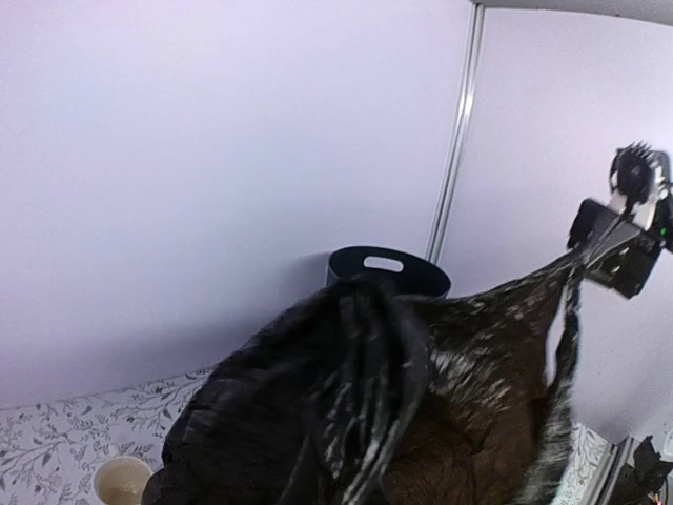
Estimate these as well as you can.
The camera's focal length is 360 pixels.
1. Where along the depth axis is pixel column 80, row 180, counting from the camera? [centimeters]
about 43.4 cm
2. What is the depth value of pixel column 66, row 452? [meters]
about 0.412 m
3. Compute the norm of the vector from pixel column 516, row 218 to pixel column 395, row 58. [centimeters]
about 48.8 cm
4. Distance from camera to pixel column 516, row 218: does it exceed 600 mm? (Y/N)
Y
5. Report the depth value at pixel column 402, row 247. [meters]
about 0.957 m
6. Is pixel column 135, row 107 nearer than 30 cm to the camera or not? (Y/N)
N
